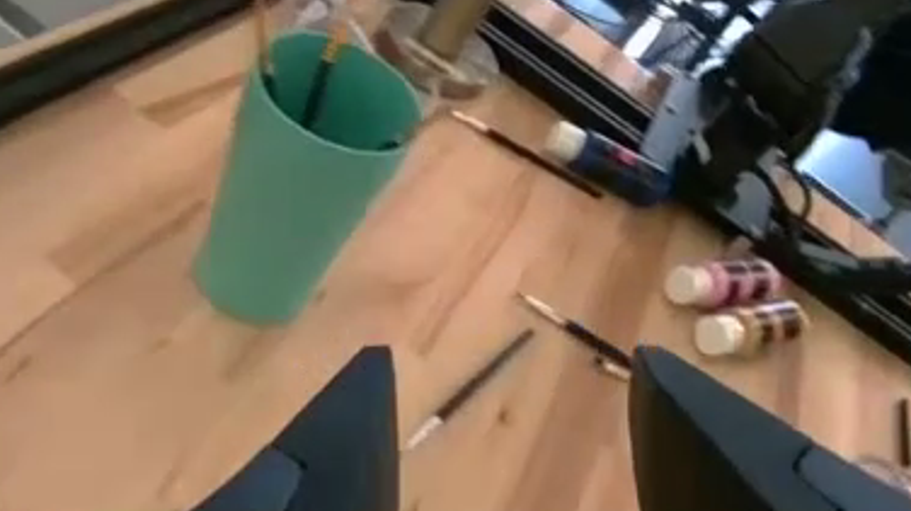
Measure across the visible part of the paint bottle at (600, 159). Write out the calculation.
True size ≈ 10.2 cm
Opposite edges: (551, 133), (665, 194)
Apparent size = √((665 - 551)² + (194 - 133)²) = 129 px
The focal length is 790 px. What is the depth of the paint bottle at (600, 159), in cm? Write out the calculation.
Depth = focal length · true size / apparent size = 790 · 10.2 / 129 = 62.5 cm
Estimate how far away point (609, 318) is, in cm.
52.5
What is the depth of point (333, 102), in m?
0.369
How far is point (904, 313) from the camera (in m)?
0.697
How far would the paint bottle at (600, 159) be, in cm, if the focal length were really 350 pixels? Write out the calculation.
Depth = focal length · true size / apparent size = 350 · 10.2 / 129 = 27.7 cm
